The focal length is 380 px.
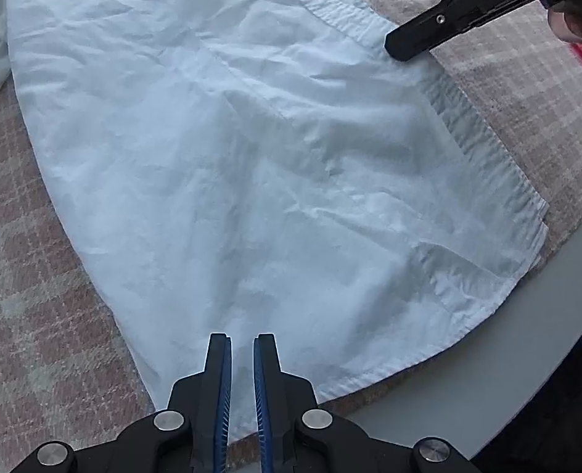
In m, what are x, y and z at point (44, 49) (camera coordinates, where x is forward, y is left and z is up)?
(0.169, 0.140, 0.113)

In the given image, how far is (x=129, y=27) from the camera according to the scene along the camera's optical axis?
19.1cm

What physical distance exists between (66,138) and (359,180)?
0.151m

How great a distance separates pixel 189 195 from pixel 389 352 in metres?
0.118

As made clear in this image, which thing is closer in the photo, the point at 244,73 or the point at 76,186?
the point at 76,186

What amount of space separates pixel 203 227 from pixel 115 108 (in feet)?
0.272

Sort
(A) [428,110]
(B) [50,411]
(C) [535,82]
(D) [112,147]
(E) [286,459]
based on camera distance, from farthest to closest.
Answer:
(C) [535,82] → (A) [428,110] → (D) [112,147] → (B) [50,411] → (E) [286,459]

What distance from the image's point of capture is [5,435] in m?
0.125

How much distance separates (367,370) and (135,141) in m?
0.154

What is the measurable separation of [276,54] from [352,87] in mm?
49

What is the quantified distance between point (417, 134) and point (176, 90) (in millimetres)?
135

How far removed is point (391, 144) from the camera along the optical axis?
19.8 centimetres

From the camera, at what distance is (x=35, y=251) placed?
0.155m

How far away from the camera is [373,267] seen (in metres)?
0.176

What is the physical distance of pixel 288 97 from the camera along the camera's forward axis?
0.644 feet

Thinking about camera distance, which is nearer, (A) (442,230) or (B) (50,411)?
(B) (50,411)

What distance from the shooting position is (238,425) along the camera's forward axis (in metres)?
0.143

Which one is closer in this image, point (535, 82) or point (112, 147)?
point (112, 147)

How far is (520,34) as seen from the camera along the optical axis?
29.8 cm

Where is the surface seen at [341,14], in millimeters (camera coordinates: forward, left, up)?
(233, -39, 154)

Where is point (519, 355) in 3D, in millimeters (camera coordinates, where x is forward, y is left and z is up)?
(192, -140, -69)

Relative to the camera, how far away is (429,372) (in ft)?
0.584

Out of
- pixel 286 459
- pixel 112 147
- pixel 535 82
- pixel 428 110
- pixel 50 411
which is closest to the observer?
pixel 286 459
